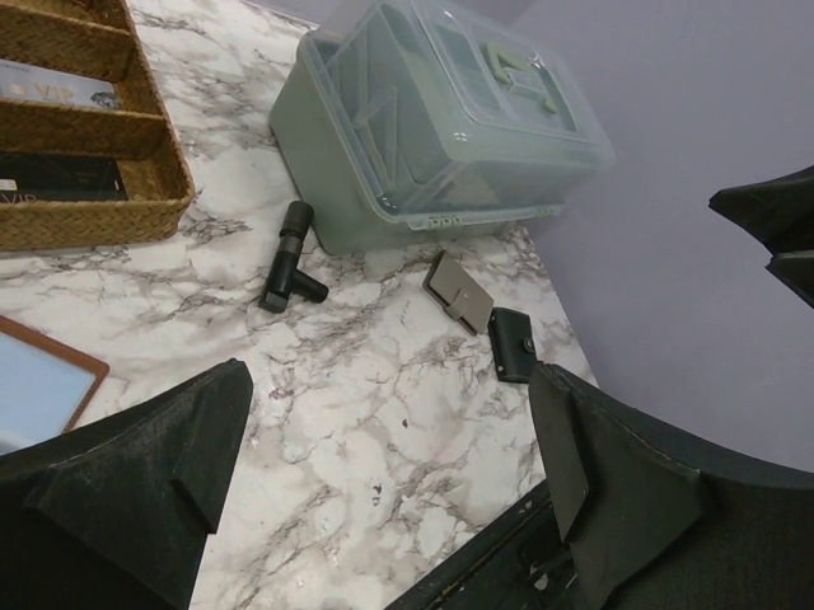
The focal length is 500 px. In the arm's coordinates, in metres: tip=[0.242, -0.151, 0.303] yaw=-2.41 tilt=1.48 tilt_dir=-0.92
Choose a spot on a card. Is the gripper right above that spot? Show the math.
Card: at (32, 83)
Spot straight below the gripper: (128, 517)
Error right in the image ≈ -0.169 m
Error up in the image ≈ 0.309 m
Image right, in the arm's axes = (cos(yaw), sin(yaw)) = (cos(-2.41), sin(-2.41)) = (-0.744, -0.668)
Image up, in the arm's axes = (-sin(yaw), cos(yaw)) = (0.668, -0.744)
Move = error right · image right + error up · image up = -0.169 · (-0.744, -0.668) + 0.309 · (0.668, -0.744) = (0.332, -0.117) m
Target = tip + move = (0.242, -0.151) + (0.332, -0.117) = (0.574, -0.268) m
Length of the move = √(0.332² + (-0.117)²) = 0.352 m
Lined up (within 0.02 m)? 0.352 ≥ 0.02, so no
